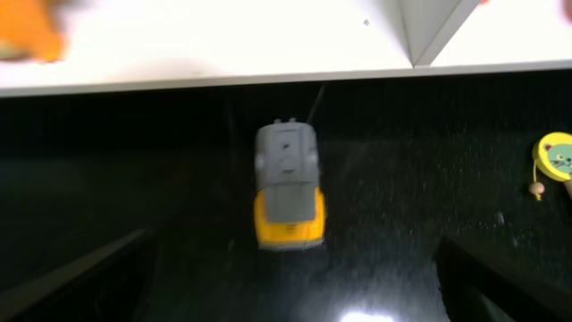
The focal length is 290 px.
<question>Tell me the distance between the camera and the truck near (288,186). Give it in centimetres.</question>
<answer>roughly 22.0 centimeters</answer>
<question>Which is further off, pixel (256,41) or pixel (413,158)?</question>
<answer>pixel (413,158)</answer>
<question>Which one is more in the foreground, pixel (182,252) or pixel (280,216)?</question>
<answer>pixel (280,216)</answer>
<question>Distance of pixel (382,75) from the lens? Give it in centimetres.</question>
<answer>roughly 22.7 centimeters</answer>
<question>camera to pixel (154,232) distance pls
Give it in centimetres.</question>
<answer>roughly 27.8 centimeters</answer>
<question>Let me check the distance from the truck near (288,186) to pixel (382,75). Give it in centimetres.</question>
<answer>roughly 11.4 centimeters</answer>
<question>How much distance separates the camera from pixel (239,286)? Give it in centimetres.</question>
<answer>roughly 26.3 centimeters</answer>
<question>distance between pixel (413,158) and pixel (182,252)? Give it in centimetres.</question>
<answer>roughly 24.7 centimeters</answer>
